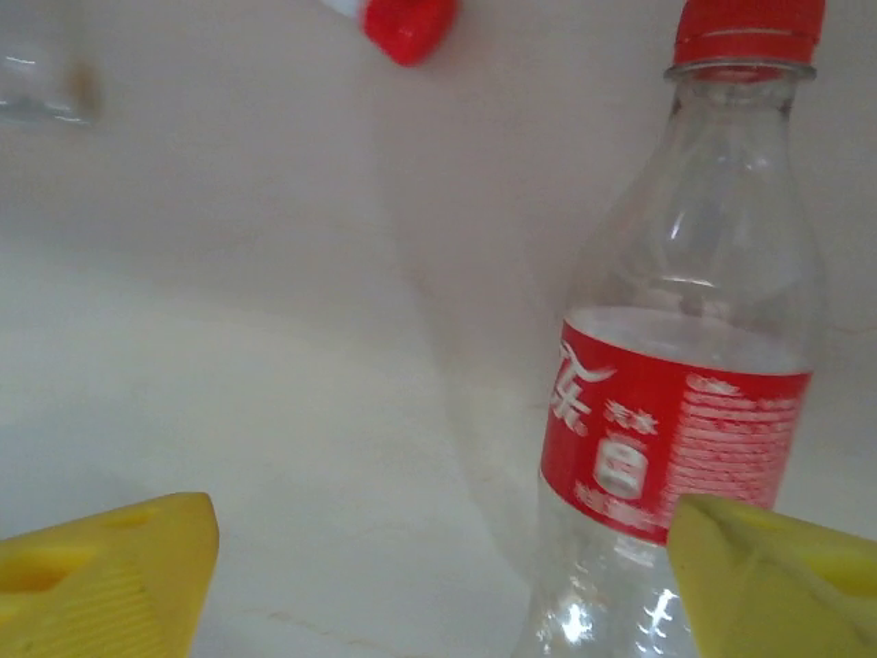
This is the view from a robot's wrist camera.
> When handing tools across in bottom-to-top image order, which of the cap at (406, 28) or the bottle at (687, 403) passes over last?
the cap
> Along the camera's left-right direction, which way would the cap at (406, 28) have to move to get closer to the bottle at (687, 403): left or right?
right
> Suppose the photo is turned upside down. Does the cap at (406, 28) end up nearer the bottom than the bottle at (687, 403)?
yes
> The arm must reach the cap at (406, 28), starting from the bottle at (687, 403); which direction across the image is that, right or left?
left
